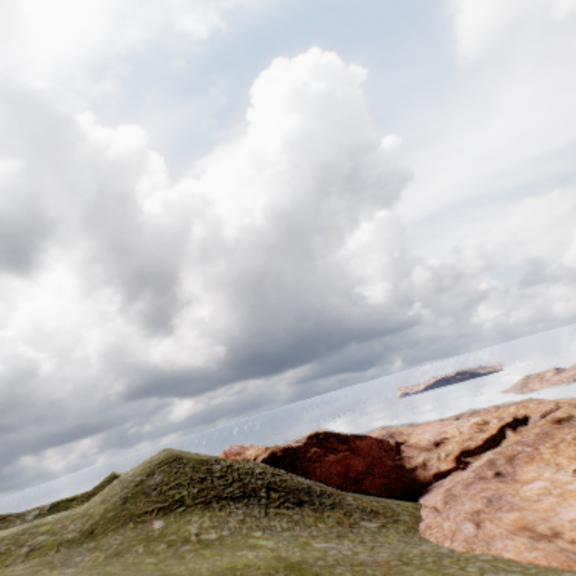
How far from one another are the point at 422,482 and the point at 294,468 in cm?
1598

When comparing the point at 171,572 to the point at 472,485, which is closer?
the point at 171,572

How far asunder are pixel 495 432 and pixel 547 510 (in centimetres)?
3484

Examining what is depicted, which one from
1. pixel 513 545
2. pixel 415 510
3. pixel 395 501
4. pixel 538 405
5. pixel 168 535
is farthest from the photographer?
pixel 538 405

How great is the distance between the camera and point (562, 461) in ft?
144

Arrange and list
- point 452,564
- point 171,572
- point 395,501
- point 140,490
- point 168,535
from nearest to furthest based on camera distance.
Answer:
point 171,572 → point 452,564 → point 168,535 → point 140,490 → point 395,501

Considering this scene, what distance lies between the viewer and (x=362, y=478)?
52.7 metres

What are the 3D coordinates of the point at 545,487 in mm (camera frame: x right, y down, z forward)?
(18679, 14967, 35585)

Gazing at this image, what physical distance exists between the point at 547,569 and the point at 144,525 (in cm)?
2430

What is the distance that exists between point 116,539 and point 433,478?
39321 mm

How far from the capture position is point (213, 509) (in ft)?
109

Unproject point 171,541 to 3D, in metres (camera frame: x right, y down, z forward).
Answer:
(-7.58, 16.71, 29.18)

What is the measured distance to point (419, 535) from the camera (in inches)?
1275

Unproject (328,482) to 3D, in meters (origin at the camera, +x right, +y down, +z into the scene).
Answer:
(4.24, 21.08, 49.77)

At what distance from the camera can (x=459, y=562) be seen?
975 inches

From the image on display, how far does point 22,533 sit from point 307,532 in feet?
70.7

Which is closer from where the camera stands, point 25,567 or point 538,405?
point 25,567

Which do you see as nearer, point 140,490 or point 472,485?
point 140,490

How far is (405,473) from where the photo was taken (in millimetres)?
55757

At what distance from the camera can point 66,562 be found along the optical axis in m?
27.3

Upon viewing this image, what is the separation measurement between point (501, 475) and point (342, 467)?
16066mm

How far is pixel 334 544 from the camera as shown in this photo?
1125 inches

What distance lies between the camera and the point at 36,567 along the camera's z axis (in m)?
26.7
